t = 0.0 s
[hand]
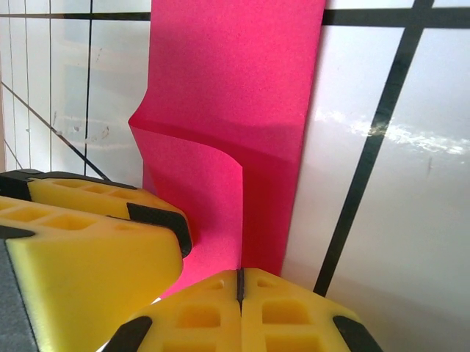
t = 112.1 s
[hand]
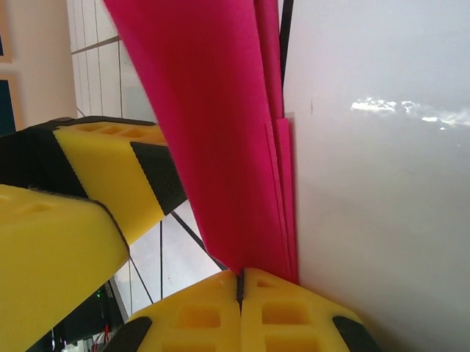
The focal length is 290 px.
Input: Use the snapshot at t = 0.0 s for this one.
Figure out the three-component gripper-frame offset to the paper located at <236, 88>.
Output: Travel 2 mm left, 56 mm up and 36 mm forward.
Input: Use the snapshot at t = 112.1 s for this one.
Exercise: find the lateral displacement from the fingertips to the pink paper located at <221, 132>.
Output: Should be 6 mm left.
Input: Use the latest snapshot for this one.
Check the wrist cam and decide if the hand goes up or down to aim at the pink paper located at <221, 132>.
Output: Up, in the camera frame.
